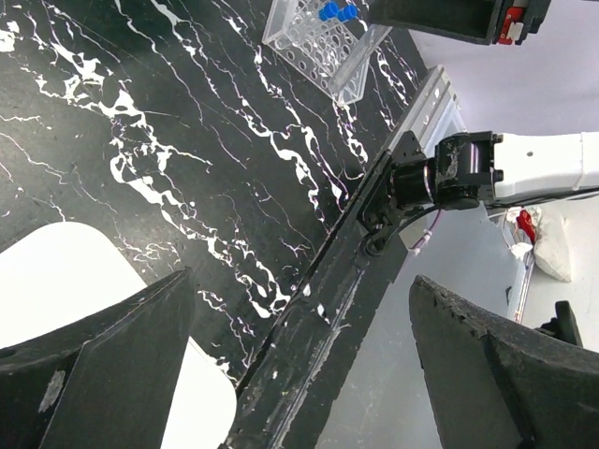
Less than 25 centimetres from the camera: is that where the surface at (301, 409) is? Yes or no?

No

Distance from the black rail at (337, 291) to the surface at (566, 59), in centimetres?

Approximately 51.1 centimetres

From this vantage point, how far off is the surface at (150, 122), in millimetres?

Approximately 338 millimetres

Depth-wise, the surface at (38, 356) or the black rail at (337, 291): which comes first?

The surface at (38, 356)

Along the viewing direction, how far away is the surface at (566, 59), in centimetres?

Approximately 61.0 centimetres

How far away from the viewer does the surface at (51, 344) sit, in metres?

Approximately 0.079 metres

